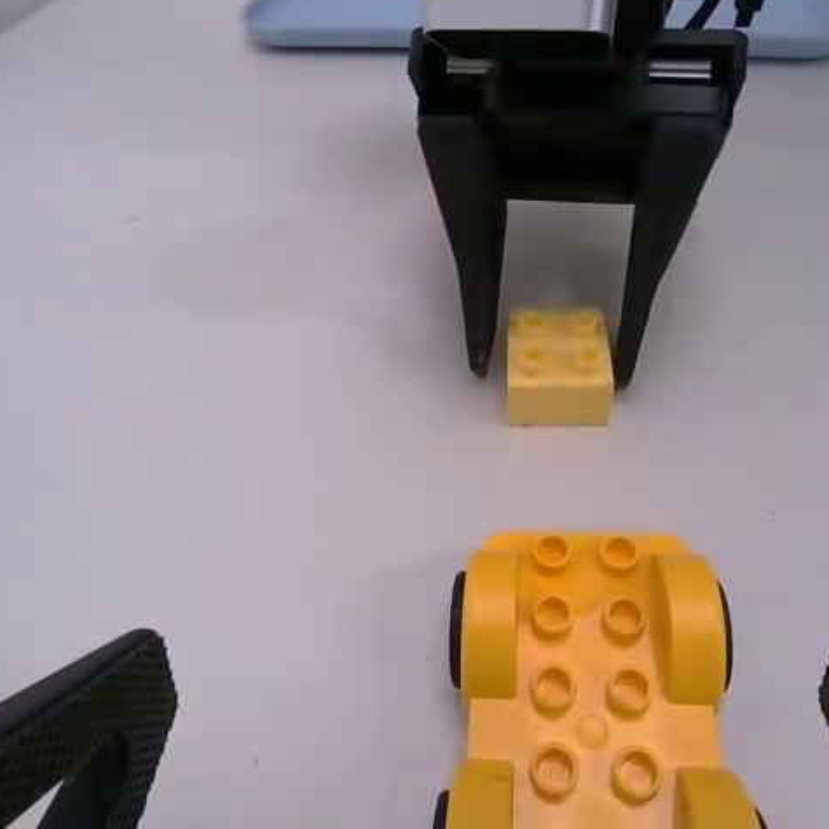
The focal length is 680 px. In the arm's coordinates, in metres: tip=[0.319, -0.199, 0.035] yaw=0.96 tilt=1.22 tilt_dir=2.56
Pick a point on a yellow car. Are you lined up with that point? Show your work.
Yellow car: at (592, 650)
Where the gripper would land if it went straight down: (522, 770)
Gap right in the image ≈ 0.015 m
Gap up in the image ≈ 0.025 m
Image right, in the arm's axes = (cos(yaw), sin(yaw)) = (cos(0.96), sin(0.96)) = (0.574, 0.819)
Image up, in the arm's axes = (-sin(yaw), cos(yaw)) = (-0.819, 0.574)
Move = gap right × image right + gap up × image up = 0.015 × (0.574, 0.819) + 0.025 × (-0.819, 0.574) = (-0.012, 0.027) m
Target = tip + move = (0.319, -0.199) + (-0.012, 0.027) = (0.307, -0.172) m
Distance to move = √((-0.012)² + 0.027²) = 0.030 m
Lined up (within 0.02 m)? 0.030 ≥ 0.02, so no
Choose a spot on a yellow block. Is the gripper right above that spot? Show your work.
Yellow block: at (561, 370)
Where the gripper would land if it went straight down: (522, 770)
Gap right in the image ≈ 0.014 m
Gap up in the image ≈ 0.114 m
Image right, in the arm's axes = (cos(yaw), sin(yaw)) = (cos(0.96), sin(0.96)) = (0.574, 0.819)
Image up, in the arm's axes = (-sin(yaw), cos(yaw)) = (-0.819, 0.574)
Move = gap right × image right + gap up × image up = 0.014 × (0.574, 0.819) + 0.114 × (-0.819, 0.574) = (-0.085, 0.077) m
Target = tip + move = (0.319, -0.199) + (-0.085, 0.077) = (0.234, -0.122) m
Distance to move = √((-0.085)² + 0.077²) = 0.115 m
Lined up (within 0.02 m)? 0.115 ≥ 0.02, so no
